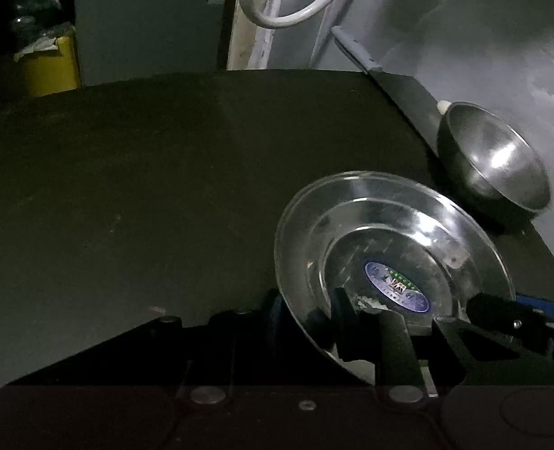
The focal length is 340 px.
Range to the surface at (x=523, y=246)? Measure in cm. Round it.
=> 25
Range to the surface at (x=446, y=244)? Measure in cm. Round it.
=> 21
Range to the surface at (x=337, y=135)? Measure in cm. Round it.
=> 28
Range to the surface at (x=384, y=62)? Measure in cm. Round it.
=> 43
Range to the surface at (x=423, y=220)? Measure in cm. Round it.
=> 21
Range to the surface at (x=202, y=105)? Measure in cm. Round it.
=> 27
